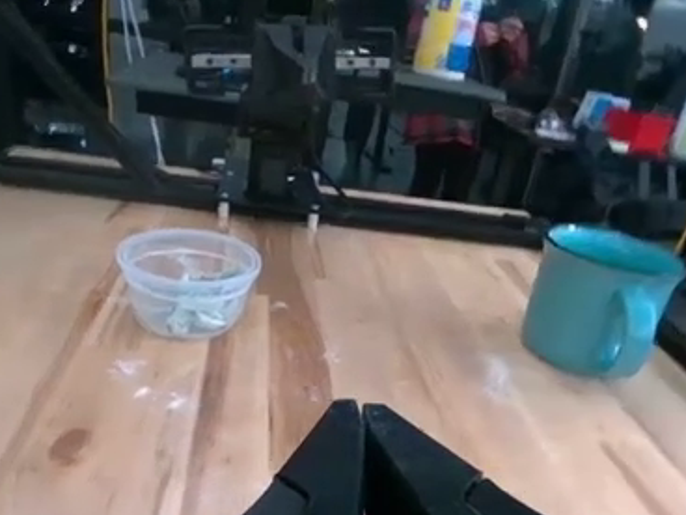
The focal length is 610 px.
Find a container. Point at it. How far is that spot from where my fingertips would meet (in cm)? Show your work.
Where the fingertips would meet: pixel (364, 425), depth ~ 10.9 cm
Container: pixel (455, 13), depth ~ 122.7 cm
Ahead = object depth - fingertip depth = 122.7 - 10.9 = 111.8 cm
Right of the fingertips ~ 29.5 cm
Down from the fingertips ~ -64.5 cm
Distance = sqrt(ahead**2 + right**2 + down**2) = sqrt(111.8**2 + 29.5**2 + (-64.5)**2) = 132.4 cm
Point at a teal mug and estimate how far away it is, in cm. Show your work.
Pixel: (608, 275)
Edge pixels: (535, 282), (659, 324)
Apparent size = sqrt((659 - 535)**2 + (324 - 282)**2) = 131 px
Physical size ~ 9.7 cm
Distance from the camera = focal length * physical size / apparent size = 610 * 9.7 / 131 = 45.2 cm
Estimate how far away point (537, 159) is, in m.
2.731
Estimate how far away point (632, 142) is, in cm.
240.9
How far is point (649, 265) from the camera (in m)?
0.487
